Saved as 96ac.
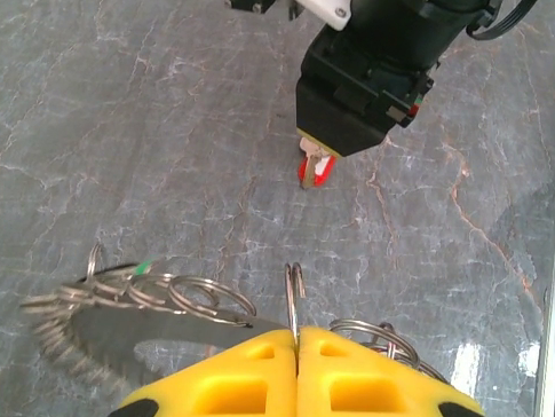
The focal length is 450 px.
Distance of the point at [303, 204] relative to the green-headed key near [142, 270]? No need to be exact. Around 0.12 meters
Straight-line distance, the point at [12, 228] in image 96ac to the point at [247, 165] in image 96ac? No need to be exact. Around 0.16 meters
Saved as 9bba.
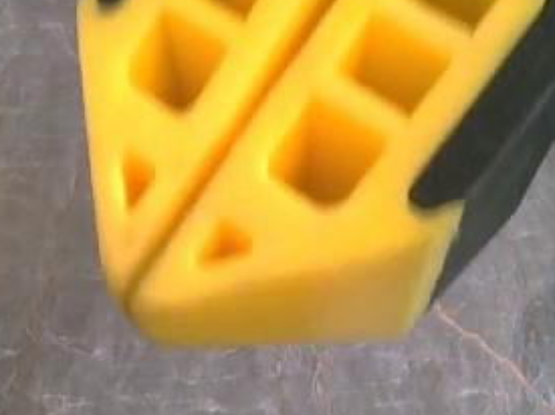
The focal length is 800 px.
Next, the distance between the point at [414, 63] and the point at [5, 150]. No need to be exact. Around 0.29 meters
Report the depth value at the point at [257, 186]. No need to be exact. Around 0.09 meters
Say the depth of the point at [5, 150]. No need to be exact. Around 0.34 meters
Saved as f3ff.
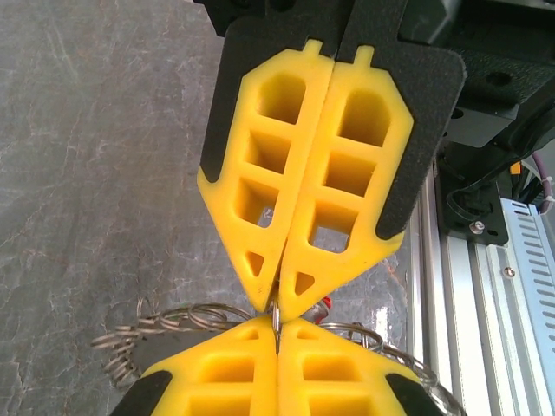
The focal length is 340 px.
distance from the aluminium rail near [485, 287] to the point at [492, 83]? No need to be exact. Around 0.28 meters
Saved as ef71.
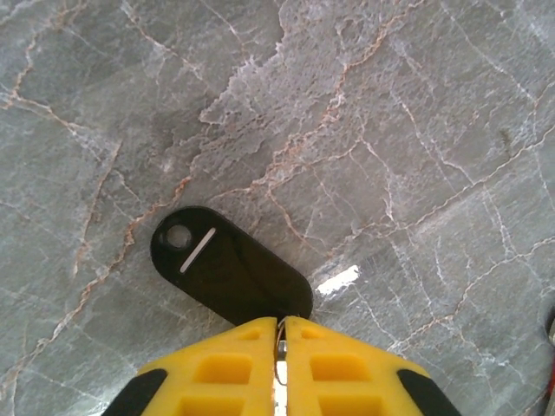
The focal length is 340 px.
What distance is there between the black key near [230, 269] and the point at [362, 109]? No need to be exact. Around 0.06 meters
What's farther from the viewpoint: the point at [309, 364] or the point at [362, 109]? The point at [362, 109]
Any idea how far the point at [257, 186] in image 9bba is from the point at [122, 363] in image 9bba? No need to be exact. Around 0.21 meters
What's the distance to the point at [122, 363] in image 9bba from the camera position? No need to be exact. Around 0.28 meters
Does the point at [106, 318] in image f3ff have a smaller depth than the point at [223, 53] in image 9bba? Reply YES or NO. NO
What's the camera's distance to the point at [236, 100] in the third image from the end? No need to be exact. Around 0.09 meters
